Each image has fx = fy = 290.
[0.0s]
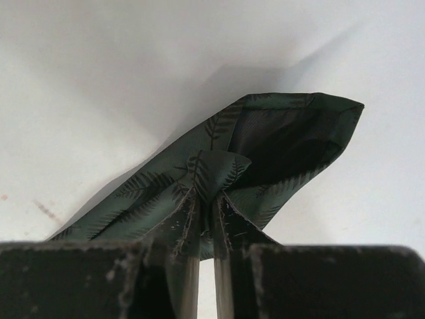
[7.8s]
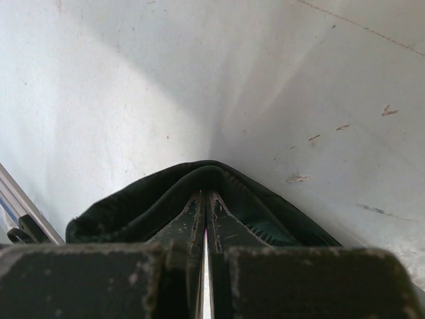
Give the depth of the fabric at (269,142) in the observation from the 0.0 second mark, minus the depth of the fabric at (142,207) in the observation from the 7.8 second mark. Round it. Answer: 2cm
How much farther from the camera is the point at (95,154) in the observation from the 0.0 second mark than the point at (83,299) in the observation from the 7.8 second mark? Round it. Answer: 13cm
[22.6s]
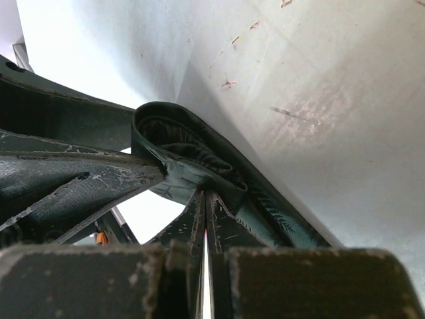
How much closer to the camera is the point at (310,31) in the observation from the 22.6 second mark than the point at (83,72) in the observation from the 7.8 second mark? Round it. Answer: 9cm
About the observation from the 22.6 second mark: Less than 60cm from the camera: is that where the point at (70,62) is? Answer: Yes
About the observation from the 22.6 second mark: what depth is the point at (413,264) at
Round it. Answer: 9cm
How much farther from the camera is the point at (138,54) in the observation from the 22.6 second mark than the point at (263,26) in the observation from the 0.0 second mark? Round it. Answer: 4cm
